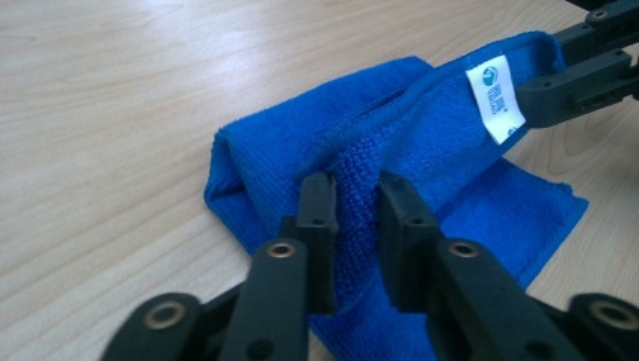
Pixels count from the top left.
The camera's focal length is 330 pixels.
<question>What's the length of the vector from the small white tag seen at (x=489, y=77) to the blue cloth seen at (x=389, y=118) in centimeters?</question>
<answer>6.5 cm</answer>
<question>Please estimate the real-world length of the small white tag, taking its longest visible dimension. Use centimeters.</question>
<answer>3.4 cm</answer>
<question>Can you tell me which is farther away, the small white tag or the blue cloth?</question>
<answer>The small white tag</answer>
